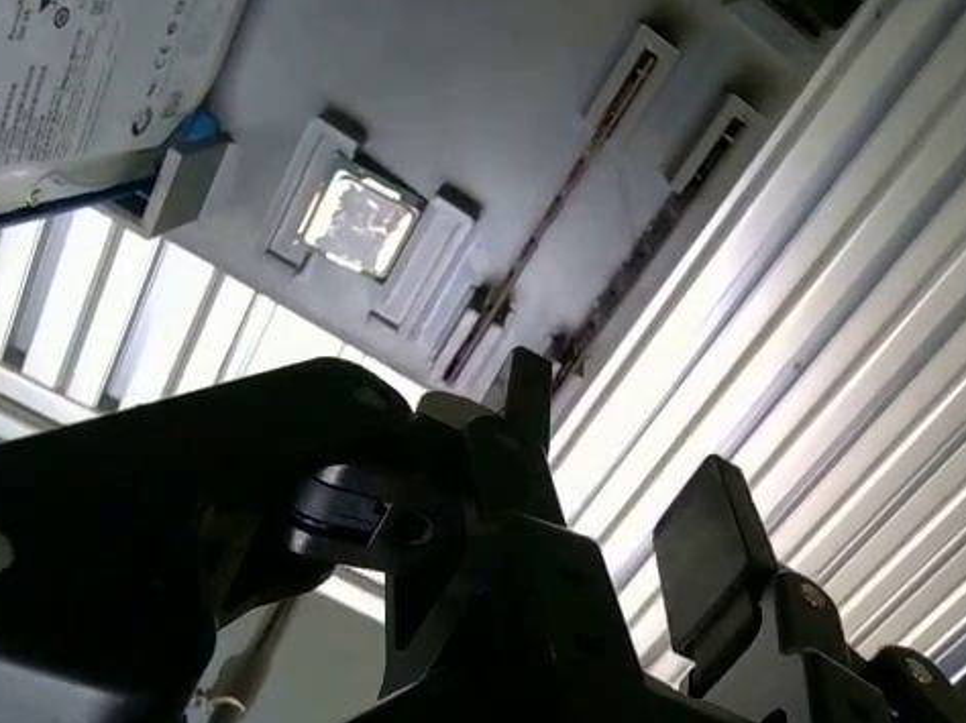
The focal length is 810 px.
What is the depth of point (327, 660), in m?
0.419
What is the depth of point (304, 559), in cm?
9.8
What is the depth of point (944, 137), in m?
0.289
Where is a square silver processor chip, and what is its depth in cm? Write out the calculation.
Pixel: (359, 225)
Edge pixels: (317, 198), (404, 246)
Apparent span = √((404 − 317)² + (246 − 198)²) = 99 px
Actual span ≈ 3.4 cm
Distance = focal length × actual span ÷ apparent span = 810 × 3.4 ÷ 99 = 27.8 cm
